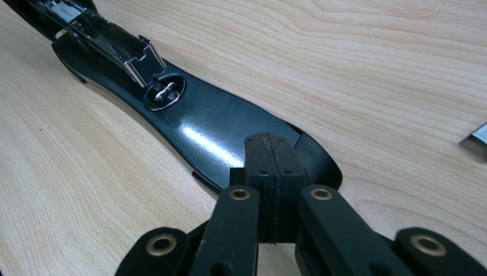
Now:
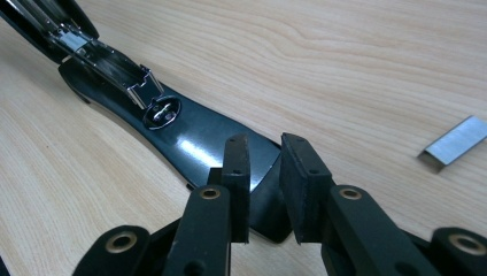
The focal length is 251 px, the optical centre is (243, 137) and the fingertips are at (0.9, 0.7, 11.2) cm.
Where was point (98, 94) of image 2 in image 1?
[95, 73]
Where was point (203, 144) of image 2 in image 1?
[211, 127]
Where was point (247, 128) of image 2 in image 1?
[261, 108]
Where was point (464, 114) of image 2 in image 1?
out of view
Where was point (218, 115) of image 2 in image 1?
[228, 95]
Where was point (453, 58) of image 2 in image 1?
out of view
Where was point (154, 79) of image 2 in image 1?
[155, 53]
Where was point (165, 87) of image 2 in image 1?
[168, 64]
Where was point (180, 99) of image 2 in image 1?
[185, 77]
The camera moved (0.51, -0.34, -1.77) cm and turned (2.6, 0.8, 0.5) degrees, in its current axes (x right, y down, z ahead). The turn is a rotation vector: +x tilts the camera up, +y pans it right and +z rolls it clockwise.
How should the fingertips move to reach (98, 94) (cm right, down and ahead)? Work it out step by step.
Same point in image 1: (95, 73)
Lens distortion: small
Corrected for the turn = (95, 73) rotated by (-2.6, -0.8, -0.5) degrees = (91, 86)
Parallax in y = 86 - 94 = -8 px, too small to triangulate
Depth ≈ 19.2 cm
Right of the camera = (x - centre x) * depth / focal length = (98 - 243) * 19.2 / 251 = -11.1 cm
Down from the camera = (y - centre y) * depth / focal length = (94 - 137) * 19.2 / 251 = -3.3 cm
From the fingertips = (right, down, depth) - fingertips = (-11.1, -3.3, 19.2) - (0.9, 0.7, 11.2) = (-12.0, -4.0, 8.0) cm
Would closing now pinch that exact spot? no
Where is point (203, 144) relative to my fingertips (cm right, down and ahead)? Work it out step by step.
Same point in image 1: (211, 127)
Lens distortion: small
Corrected for the turn = (211, 127) rotated by (-2.6, -0.8, -0.5) degrees = (207, 139)
Parallax in y = 139 - 144 = -5 px, too small to triangulate
Depth ≈ 15.0 cm
Right of the camera = (x - centre x) * depth / focal length = (203 - 243) * 15.0 / 251 = -2.4 cm
Down from the camera = (y - centre y) * depth / focal length = (144 - 137) * 15.0 / 251 = 0.4 cm
From the fingertips = (right, down, depth) - fingertips = (-2.4, 0.4, 15.0) - (0.9, 0.7, 11.2) = (-3.3, -0.3, 3.8) cm
Would closing now pinch that exact spot? no
